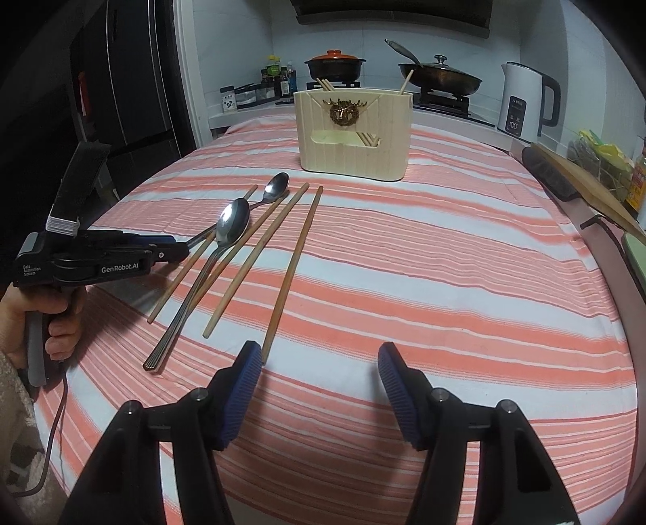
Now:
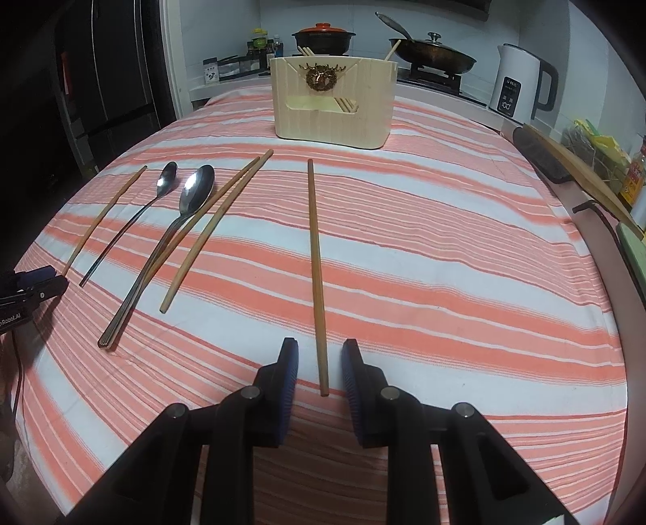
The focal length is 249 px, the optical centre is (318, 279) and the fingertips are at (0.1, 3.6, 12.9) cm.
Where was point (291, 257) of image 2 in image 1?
[331, 288]
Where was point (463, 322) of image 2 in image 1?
[484, 340]
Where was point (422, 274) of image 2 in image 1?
[448, 300]
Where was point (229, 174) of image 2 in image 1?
[262, 207]
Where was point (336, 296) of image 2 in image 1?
[374, 323]
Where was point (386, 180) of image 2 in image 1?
[409, 212]
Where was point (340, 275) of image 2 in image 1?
[377, 304]
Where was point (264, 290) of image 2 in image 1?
[308, 318]
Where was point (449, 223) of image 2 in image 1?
[468, 251]
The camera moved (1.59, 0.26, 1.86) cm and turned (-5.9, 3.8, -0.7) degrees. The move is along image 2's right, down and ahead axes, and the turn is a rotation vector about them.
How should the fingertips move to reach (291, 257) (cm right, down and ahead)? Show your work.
In image 1: (331, 288)
Lens distortion: small
Without the rotation = (331, 288) rotated by (5.9, -3.8, 0.7) degrees = (315, 262)
Parallax in x = 315 - 291 = 24 px
Pixels from centre = 315 - 318 = -3 px
Depth = (focal length * move right - pixels from centre * move ahead) / parallax = (249 * 1.59 - (-3) * 1.86) / 24 = (395.91 - (-5.58)) / 24 = 401.49 / 24 = 16.7 cm
Right of the camera = (x - centre x) * depth / focal length = (291 - 318) * 16.7 / 249 = -1.8 cm
Down from the camera = (y - centre y) * depth / focal length = (257 - 279) * 16.7 / 249 = -1.5 cm
Offset = (right, down, depth) - fingertips = (-1.8, -1.5, 16.7) - (0.1, 3.6, 12.9) = (-1.9, -5.1, 3.8) cm
Would closing now pinch that exact spot? no
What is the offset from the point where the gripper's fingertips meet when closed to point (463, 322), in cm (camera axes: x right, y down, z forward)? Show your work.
In image 1: (484, 340)
Lens distortion: too large to triangulate
Estimated depth ≈ 13.6 cm
Right of the camera ≈ 9.1 cm
Down from the camera ≈ 2.7 cm
Offset = (right, down, depth) - fingertips = (9.1, 2.7, 13.6) - (0.1, 3.6, 12.9) = (9.0, -0.9, 0.7) cm
Would closing now pinch that exact spot? no
